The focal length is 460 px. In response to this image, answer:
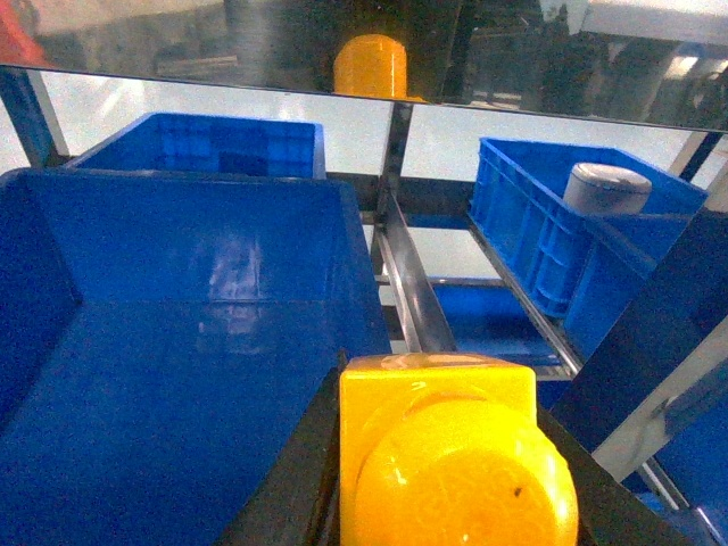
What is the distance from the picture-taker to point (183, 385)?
488 millimetres

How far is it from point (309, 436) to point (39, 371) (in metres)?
0.535

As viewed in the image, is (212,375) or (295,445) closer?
(295,445)

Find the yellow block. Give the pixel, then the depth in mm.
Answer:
(444,456), 61 mm

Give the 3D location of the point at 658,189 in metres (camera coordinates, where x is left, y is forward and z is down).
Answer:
(-0.544, 0.878, -0.181)

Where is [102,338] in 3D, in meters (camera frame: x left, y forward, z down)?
(0.311, 0.528, 0.063)

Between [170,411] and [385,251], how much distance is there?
0.532 meters

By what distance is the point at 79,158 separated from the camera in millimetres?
613

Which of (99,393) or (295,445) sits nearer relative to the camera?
(295,445)

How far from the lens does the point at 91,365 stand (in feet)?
1.623

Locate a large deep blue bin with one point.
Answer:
(183, 239)

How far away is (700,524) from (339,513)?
51.4 cm

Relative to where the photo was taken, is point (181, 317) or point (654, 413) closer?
point (654, 413)

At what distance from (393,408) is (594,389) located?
204 millimetres

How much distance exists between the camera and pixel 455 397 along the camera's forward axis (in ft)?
0.226

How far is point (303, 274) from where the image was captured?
593mm

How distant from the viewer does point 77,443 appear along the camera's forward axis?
42.2 centimetres

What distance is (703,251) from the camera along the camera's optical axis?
0.179 metres

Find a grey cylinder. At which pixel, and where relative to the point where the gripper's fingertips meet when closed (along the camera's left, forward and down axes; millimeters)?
(609, 188), offset (-414, 725, -195)

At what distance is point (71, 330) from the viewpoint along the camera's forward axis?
1.747 feet
